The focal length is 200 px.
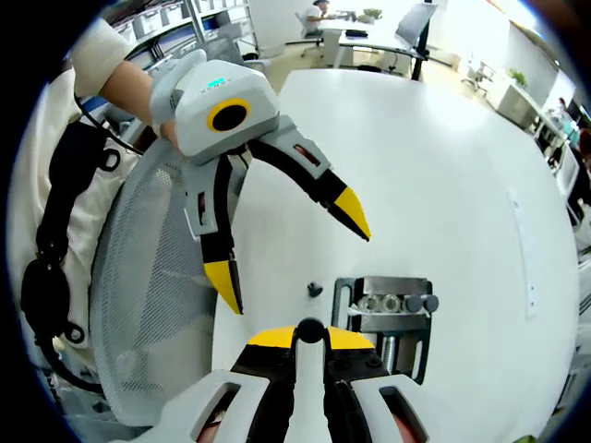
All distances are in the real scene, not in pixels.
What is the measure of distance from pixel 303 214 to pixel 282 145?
0.146m

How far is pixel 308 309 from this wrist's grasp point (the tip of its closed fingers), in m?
0.115

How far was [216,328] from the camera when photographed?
0.233 meters

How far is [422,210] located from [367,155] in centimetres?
13.5

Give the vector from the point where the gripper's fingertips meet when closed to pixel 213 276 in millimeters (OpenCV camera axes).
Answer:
(-69, -32, 2)

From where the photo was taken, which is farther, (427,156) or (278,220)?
(427,156)

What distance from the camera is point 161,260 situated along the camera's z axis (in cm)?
21.5

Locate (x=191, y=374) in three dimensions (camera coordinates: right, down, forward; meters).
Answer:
(-0.167, 0.205, 0.199)

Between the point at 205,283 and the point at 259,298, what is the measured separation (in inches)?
3.76

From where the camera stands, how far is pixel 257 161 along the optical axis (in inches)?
12.93

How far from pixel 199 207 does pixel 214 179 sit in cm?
2.2

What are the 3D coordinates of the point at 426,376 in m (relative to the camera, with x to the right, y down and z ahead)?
(0.170, 0.197, 0.182)

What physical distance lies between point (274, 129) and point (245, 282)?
197 mm

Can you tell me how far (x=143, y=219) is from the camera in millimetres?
197

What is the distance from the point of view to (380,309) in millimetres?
184

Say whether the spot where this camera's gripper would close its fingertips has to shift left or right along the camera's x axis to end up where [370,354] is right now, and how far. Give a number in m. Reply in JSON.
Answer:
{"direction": "right", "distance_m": 0.024}

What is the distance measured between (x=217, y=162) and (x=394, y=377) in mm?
159

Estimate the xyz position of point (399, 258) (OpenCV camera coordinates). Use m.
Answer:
(0.130, 0.033, 0.248)

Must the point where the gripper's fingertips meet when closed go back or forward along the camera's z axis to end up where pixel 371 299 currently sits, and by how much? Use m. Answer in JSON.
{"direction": "forward", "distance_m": 0.063}

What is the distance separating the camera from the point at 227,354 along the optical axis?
22.0 centimetres

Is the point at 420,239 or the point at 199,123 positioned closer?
the point at 199,123

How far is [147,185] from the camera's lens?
0.646 feet

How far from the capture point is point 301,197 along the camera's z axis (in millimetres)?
293

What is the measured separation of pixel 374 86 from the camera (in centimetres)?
41.2

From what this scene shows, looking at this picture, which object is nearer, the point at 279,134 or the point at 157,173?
the point at 279,134

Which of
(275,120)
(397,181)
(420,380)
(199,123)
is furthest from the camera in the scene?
(397,181)

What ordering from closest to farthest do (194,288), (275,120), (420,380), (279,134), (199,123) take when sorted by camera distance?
(199,123)
(275,120)
(279,134)
(420,380)
(194,288)
